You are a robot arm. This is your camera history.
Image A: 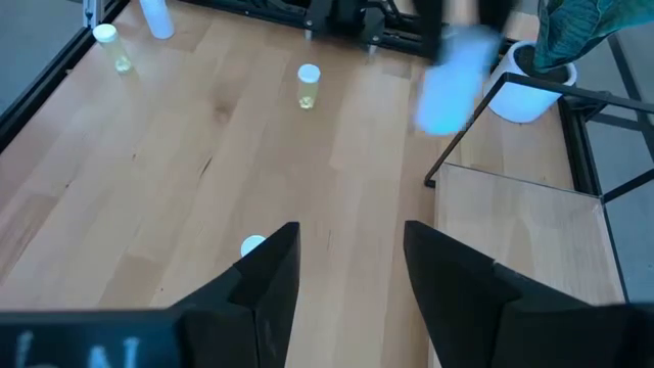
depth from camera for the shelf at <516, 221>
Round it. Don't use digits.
thirty-six centimetres
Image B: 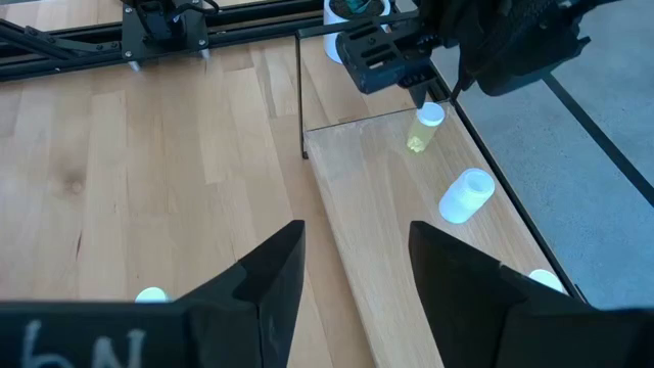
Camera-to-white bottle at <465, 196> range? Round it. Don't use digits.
thirty centimetres
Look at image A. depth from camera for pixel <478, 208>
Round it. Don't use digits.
thirty-six centimetres
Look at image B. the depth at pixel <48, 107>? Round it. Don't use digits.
forty-six centimetres
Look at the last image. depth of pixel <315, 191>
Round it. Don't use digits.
forty-one centimetres
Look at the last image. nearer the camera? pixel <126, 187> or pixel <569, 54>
pixel <569, 54>
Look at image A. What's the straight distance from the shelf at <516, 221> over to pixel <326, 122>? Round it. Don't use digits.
twenty-six centimetres
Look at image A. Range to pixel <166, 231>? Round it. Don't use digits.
thirty-six centimetres
